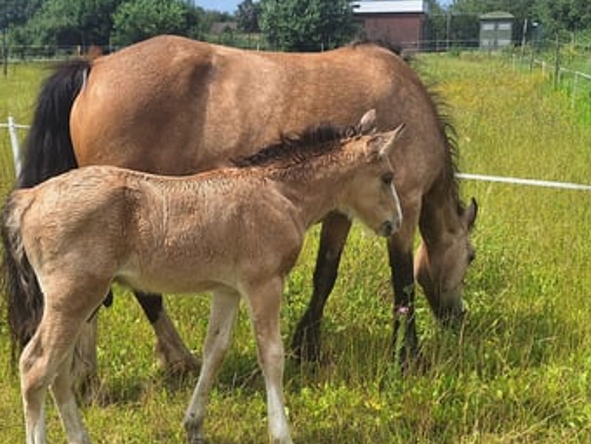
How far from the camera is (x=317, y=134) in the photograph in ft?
12.8

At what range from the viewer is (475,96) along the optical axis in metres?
18.4

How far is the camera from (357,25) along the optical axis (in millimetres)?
53441

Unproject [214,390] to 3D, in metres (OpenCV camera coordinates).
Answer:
(-0.50, 1.04, 4.37)

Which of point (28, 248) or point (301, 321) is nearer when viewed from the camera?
point (28, 248)

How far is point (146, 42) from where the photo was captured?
184 inches

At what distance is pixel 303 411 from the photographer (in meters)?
4.13

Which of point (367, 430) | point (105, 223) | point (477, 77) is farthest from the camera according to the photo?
point (477, 77)

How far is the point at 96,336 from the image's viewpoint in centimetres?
462

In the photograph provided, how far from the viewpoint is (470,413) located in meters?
4.01

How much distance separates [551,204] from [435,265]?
308 cm

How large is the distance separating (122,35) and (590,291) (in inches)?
1640

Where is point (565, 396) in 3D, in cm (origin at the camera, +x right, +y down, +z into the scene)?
(152, 98, 409)

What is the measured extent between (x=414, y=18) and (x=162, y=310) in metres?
63.5

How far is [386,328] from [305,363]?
0.79 m

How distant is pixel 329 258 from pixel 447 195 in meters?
1.04

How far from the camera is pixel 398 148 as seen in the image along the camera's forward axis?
4774 millimetres

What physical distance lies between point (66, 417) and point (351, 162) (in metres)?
1.98

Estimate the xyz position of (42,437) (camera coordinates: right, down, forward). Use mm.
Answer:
(-1195, 1018, 3307)

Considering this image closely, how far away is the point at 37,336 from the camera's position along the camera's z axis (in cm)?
332

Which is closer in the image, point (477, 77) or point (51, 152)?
point (51, 152)

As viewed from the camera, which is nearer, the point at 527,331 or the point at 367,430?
the point at 367,430

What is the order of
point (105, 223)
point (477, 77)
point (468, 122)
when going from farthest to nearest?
1. point (477, 77)
2. point (468, 122)
3. point (105, 223)
